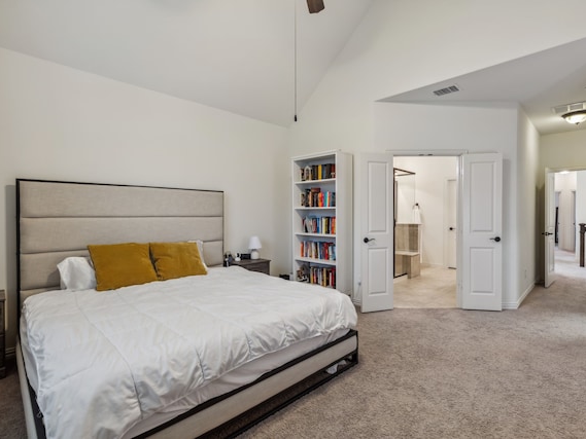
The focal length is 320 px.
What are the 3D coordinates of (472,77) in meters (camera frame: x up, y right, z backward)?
(1.60, 2.02, -3.59)

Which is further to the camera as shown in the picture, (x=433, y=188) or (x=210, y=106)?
(x=433, y=188)

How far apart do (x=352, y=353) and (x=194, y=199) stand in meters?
2.62

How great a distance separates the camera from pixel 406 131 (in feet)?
14.4

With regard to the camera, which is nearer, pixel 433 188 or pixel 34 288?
pixel 34 288

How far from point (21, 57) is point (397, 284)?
590 centimetres

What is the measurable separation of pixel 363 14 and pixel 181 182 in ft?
11.1

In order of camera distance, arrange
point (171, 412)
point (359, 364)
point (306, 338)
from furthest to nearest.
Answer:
1. point (359, 364)
2. point (306, 338)
3. point (171, 412)

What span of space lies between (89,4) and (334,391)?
3850 mm

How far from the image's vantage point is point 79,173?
3310mm

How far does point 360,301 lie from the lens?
4460 millimetres

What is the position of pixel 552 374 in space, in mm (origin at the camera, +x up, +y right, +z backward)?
(-1234, 2061, -2526)

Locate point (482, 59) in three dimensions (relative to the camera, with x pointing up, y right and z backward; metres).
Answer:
(1.71, 2.02, -3.39)

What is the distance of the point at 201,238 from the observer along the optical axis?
408 centimetres

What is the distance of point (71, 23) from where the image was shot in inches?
116

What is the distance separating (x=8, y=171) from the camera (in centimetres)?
294

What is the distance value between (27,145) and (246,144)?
2581mm

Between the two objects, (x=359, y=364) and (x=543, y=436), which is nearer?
(x=543, y=436)

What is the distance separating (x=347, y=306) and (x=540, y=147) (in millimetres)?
5808

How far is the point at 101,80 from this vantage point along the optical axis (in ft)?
11.3

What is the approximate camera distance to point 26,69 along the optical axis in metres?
3.02

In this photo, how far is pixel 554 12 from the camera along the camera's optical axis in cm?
295

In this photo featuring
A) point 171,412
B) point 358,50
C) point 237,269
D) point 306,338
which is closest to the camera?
point 171,412
